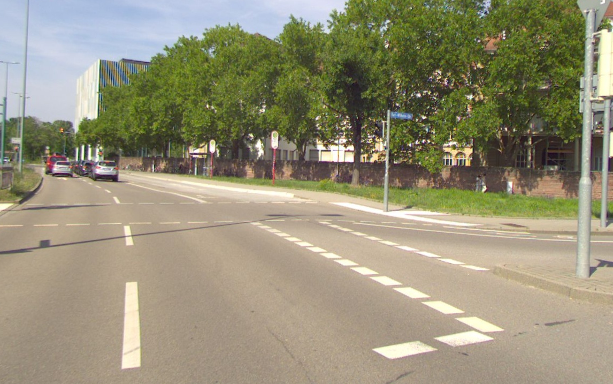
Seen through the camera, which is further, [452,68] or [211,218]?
[452,68]

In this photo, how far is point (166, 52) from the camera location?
7547 centimetres

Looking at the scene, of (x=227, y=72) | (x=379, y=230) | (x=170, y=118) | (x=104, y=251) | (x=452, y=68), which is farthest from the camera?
(x=170, y=118)

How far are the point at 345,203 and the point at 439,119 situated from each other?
2650cm

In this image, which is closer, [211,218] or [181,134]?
[211,218]

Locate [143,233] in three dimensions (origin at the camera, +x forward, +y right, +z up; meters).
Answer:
(11.05, -3.36, -0.81)

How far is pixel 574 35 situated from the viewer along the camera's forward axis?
40.3 metres

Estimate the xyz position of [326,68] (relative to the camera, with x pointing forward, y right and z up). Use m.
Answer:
(32.95, 1.25, 7.45)

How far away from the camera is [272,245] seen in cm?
987

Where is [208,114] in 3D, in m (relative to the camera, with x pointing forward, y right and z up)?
(59.63, -10.95, 8.46)

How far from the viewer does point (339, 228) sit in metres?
12.7

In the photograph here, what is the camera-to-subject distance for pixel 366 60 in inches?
1209

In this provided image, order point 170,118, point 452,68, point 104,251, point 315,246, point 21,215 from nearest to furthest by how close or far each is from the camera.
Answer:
point 104,251 < point 315,246 < point 21,215 < point 452,68 < point 170,118

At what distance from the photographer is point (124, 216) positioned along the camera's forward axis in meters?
14.4

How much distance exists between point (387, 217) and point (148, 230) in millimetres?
8061

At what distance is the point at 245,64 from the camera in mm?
63461

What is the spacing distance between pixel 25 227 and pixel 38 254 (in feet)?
12.3

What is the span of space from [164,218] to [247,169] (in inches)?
1960

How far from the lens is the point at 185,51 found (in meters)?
66.2

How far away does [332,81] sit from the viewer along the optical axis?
31242mm

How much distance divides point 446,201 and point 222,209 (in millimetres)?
10640

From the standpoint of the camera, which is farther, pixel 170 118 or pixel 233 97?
pixel 170 118

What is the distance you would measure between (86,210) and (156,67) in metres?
61.6
